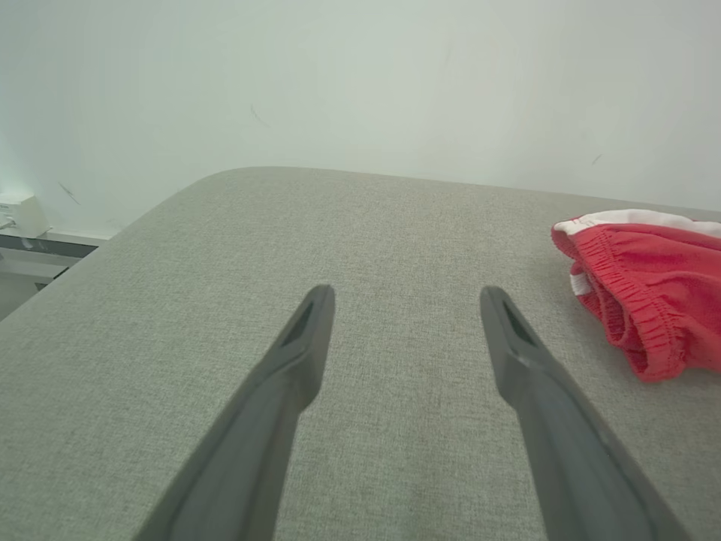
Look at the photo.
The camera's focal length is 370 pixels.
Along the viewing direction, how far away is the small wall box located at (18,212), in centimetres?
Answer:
84.3
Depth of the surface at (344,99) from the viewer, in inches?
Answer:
24.1
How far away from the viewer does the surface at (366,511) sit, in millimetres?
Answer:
161
